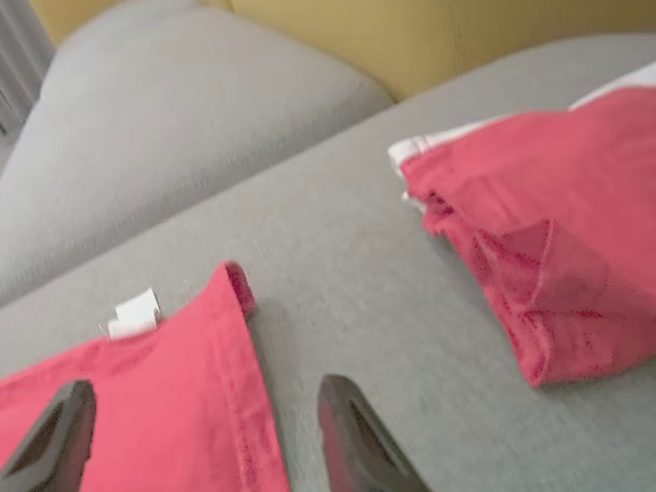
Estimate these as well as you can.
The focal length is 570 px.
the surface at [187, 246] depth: 37.7cm.
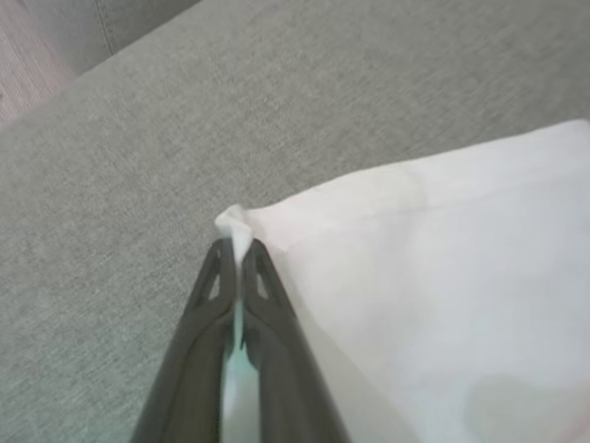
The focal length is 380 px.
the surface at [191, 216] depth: 12.7cm.
